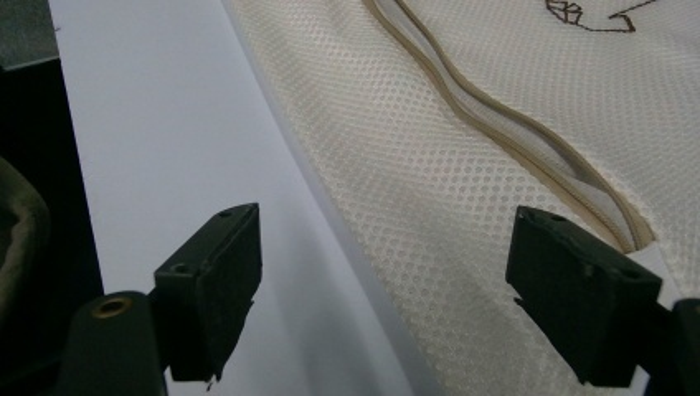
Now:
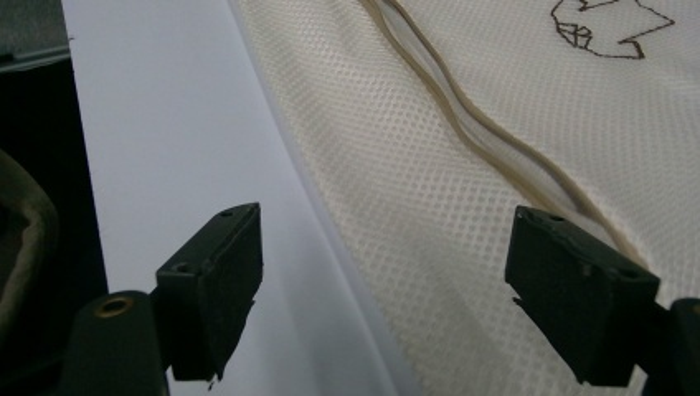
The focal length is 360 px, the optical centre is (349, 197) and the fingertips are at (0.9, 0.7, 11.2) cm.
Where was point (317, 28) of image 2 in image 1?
[307, 12]
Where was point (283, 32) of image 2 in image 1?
[273, 17]
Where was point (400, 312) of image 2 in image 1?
[409, 295]
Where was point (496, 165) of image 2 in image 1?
[492, 136]
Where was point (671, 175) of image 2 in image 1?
[668, 139]
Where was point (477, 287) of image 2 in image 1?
[488, 267]
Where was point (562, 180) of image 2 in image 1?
[559, 147]
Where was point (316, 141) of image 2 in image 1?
[309, 119]
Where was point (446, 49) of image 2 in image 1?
[437, 28]
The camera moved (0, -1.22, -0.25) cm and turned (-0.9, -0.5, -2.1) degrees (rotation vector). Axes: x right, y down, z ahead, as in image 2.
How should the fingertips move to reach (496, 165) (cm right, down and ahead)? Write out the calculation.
In image 1: (492, 136)
Lens distortion: small
Corrected for the turn = (492, 136) rotated by (0.9, 0.5, 2.1) degrees = (498, 135)
Parallax in y = 135 - 165 = -30 px
Pixels from centre = 135 - 197 = -62 px
Depth = (focal length × move down - pixels from centre × move ahead) / parallax = (360 × (-1.22) - (-62) × (-0.25)) / (-30) = (-439.2 - 15.5) / (-30) = -454.7 / (-30) = 15.2 cm
Right of the camera = (x - centre x) × depth / focal length = (496 - 349) × 15.2 / 360 = 6.2 cm
Down from the camera = (y - centre y) × depth / focal length = (165 - 197) × 15.2 / 360 = -1.4 cm
Offset = (right, down, depth) - fingertips = (6.2, -1.4, 15.2) - (0.9, 0.7, 11.2) = (5.3, -2.1, 4.0) cm
Would closing now pinch that exact spot? no
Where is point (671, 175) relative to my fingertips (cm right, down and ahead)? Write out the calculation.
In image 1: (668, 139)
Lens distortion: small
Corrected for the turn = (668, 139) rotated by (0.9, 0.5, 2.1) degrees = (676, 145)
Parallax in y = 145 - 175 = -30 px
Pixels from centre = 145 - 197 = -52 px
Depth = (focal length × move down - pixels from centre × move ahead) / parallax = (360 × (-1.22) - (-52) × (-0.25)) / (-30) = (-439.2 - 13) / (-30) = -452.2 / (-30) = 15.1 cm
Right of the camera = (x - centre x) × depth / focal length = (671 - 349) × 15.1 / 360 = 13.5 cm
Down from the camera = (y - centre y) × depth / focal length = (175 - 197) × 15.1 / 360 = -0.9 cm
Offset = (right, down, depth) - fingertips = (13.5, -0.9, 15.1) - (0.9, 0.7, 11.2) = (12.6, -1.6, 3.9) cm
Would closing now pinch that exact spot? no
